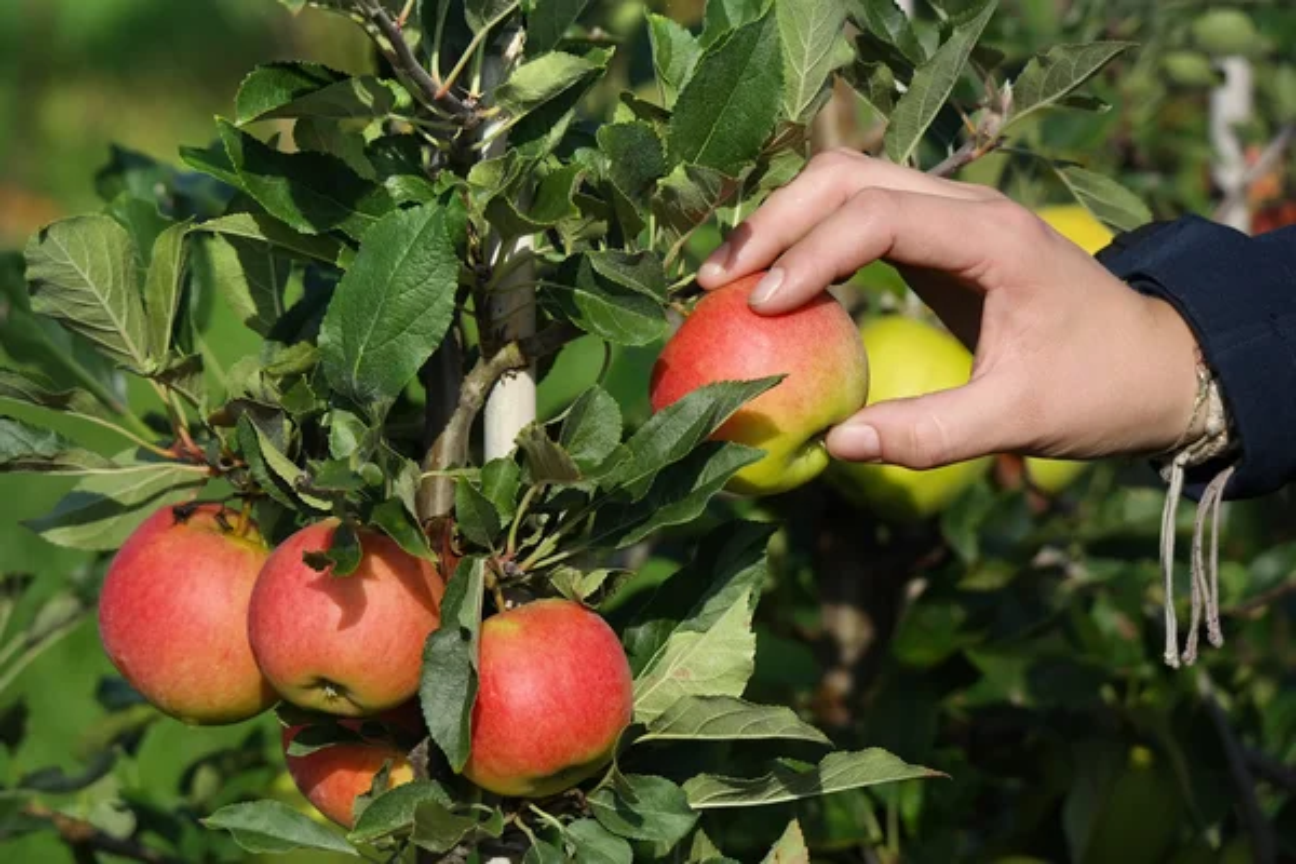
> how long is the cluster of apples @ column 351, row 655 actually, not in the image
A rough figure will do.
6 in.
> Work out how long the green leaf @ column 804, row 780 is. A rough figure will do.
3 in.
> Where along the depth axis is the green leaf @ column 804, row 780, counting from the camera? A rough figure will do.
30 in.
